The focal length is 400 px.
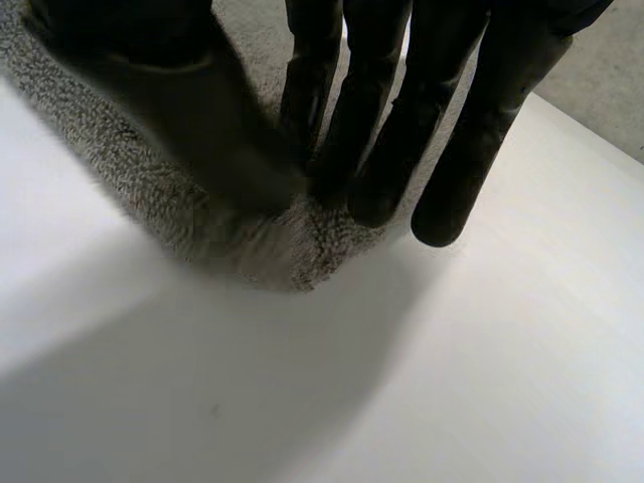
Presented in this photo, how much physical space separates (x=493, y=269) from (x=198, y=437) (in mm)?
155

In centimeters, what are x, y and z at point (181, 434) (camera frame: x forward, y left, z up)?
(10.0, 3.5, -5.0)

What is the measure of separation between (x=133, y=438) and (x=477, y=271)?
157 millimetres

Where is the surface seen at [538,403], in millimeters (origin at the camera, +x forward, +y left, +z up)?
(151, -85, -64)

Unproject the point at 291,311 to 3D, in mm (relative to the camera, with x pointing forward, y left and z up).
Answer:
(132, 9, -24)

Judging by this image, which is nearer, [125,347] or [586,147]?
[125,347]

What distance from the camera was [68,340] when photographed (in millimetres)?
106

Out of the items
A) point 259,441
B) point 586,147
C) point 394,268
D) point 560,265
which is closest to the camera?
point 259,441

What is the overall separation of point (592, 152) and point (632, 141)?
0.585ft

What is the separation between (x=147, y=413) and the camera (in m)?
0.101

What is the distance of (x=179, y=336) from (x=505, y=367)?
123 millimetres

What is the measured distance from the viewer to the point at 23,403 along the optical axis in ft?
0.309

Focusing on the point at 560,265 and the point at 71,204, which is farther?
the point at 560,265

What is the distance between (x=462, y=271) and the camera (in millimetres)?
185

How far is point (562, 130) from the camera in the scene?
0.518 metres

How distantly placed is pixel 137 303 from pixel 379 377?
0.261 ft

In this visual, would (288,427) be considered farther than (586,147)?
No

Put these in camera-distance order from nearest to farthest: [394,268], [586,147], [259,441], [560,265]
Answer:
[259,441] < [394,268] < [560,265] < [586,147]

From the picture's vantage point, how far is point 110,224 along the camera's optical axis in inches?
5.19

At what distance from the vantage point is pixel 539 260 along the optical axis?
21.8 centimetres

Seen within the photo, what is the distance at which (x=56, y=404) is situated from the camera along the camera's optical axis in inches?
3.79

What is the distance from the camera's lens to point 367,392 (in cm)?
12.5

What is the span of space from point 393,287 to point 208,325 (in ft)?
0.239
